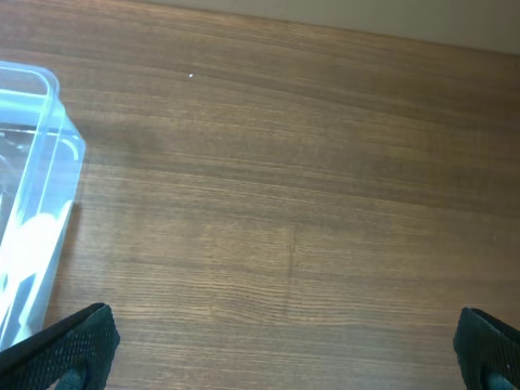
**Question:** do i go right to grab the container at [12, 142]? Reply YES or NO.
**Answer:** NO

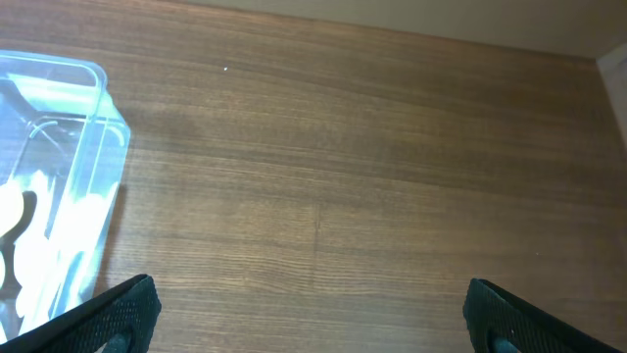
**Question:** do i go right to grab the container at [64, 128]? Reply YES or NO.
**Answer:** NO

